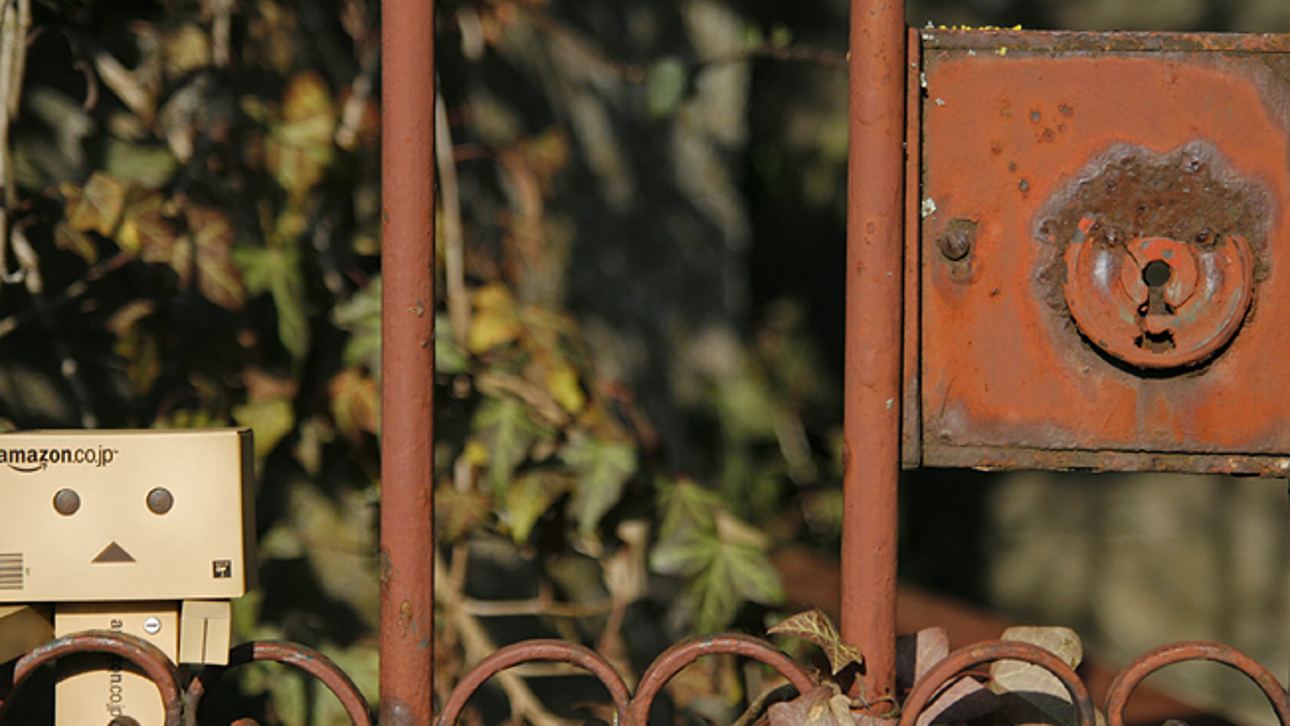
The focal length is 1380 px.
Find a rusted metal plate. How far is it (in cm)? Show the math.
Pixel: (1110, 250)
Edges: (1106, 463), (1118, 36)
Span in the image = √((1118 − 1106)² + (463 − 36)²) = 427 px
True span ≈ 11.9 cm
Depth = focal length × true span ÷ span in the image = 1380 × 11.9 ÷ 427 = 38.5 cm
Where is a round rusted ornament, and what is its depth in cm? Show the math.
Pixel: (1160, 256)
Edges: (1152, 370), (1170, 153)
Span in the image = √((1170 − 1152)² + (370 − 153)²) = 218 px
True span ≈ 6.1 cm
Depth = focal length × true span ÷ span in the image = 1380 × 6.1 ÷ 218 = 38.6 cm
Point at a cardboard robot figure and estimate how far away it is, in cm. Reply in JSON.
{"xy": [111, 580], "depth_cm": 39.4}
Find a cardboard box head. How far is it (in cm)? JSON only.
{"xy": [117, 515], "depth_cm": 39.4}
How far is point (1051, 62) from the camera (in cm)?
38.6
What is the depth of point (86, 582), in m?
0.394
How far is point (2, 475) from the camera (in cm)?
39.4
